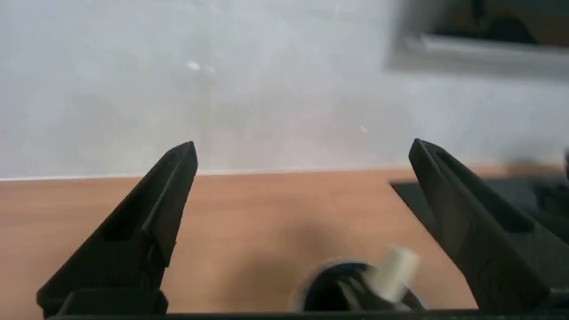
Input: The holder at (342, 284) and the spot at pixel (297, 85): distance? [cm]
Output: 50.6
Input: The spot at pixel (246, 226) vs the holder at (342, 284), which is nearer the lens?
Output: holder at (342, 284)
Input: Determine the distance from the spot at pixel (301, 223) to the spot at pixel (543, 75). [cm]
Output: 89.2
